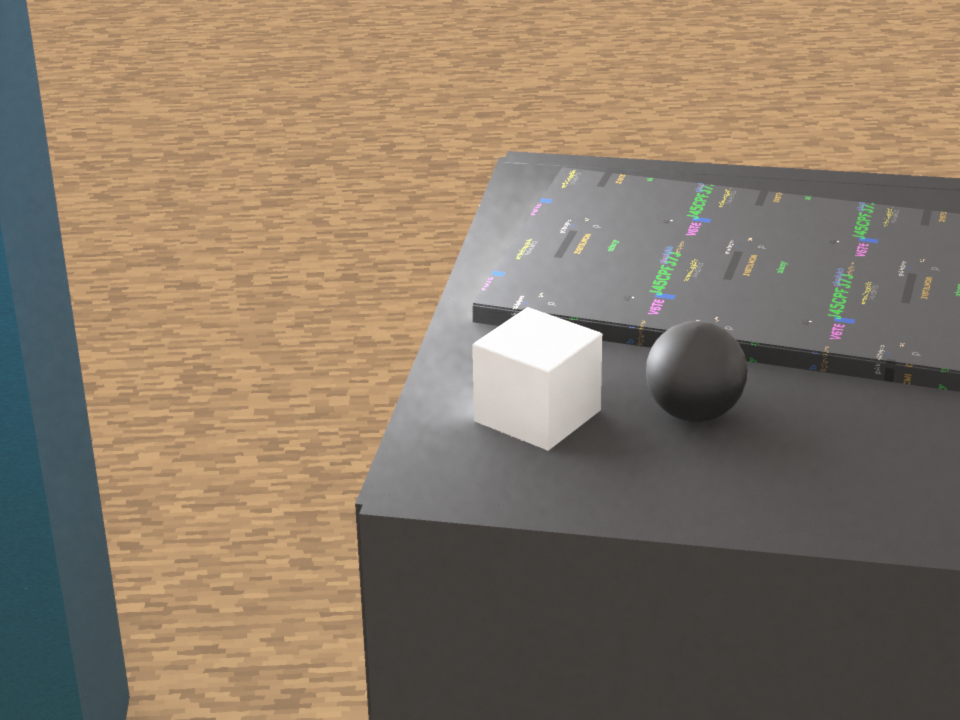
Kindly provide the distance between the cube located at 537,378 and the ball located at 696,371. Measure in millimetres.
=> 66
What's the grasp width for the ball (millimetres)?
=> 42
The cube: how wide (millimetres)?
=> 60
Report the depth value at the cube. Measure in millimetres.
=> 754
